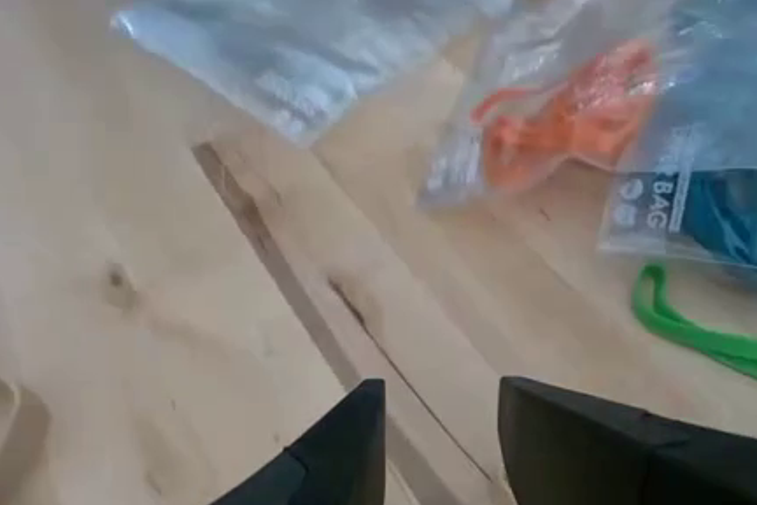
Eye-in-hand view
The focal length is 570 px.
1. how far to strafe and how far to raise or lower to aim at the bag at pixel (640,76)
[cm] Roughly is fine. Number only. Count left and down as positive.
[-9, -6]
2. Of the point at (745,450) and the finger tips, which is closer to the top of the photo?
the finger tips
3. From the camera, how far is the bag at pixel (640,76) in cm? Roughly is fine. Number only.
23
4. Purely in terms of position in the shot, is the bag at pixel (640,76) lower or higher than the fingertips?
higher
